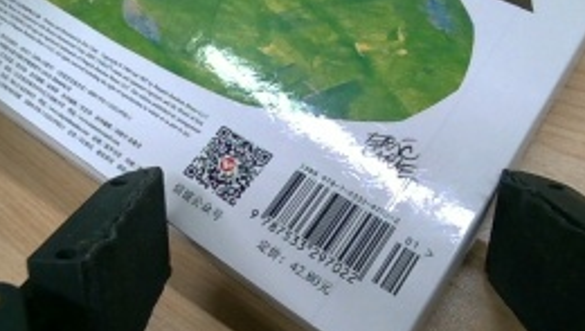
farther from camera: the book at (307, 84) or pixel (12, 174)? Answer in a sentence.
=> Between the book at (307, 84) and pixel (12, 174), the object deeper in the scene is pixel (12, 174).
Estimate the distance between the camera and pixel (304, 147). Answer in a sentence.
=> The camera's distance to pixel (304, 147) comes out to 3.8 inches.
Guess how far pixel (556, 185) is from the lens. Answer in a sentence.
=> The scene depth at pixel (556, 185) is 3.2 inches.
